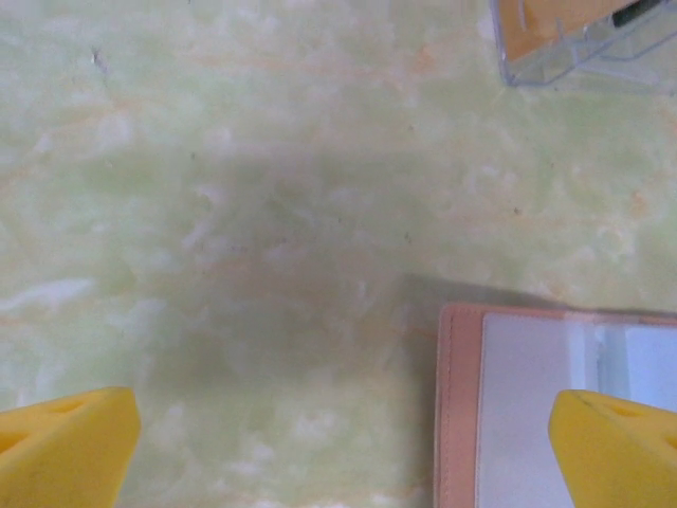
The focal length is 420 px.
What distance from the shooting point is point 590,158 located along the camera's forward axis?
0.641 feet

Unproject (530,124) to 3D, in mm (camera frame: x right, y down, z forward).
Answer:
(89, -60, 192)

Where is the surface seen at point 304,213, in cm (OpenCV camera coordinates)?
(-1.4, -1.6, 16.4)

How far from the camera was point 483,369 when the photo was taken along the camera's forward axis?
15.8 cm

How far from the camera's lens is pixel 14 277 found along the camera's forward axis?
0.141m

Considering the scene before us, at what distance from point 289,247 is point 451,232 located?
68 millimetres

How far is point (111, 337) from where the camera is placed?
14.4cm

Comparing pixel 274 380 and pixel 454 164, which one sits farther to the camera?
pixel 454 164

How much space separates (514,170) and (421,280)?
6.8cm

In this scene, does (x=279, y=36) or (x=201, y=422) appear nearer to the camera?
(x=201, y=422)

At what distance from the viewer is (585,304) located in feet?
0.600

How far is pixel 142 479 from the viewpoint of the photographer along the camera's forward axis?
13.9 cm

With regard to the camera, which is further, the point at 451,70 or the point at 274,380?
the point at 451,70

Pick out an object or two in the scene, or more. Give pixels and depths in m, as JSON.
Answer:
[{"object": "flat reddish-brown leather card holder", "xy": [461, 403], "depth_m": 0.159}]

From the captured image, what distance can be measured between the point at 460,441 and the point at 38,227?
172mm

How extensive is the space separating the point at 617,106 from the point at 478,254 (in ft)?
0.362

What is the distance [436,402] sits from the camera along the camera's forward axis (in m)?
0.157

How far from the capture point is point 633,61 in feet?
0.685
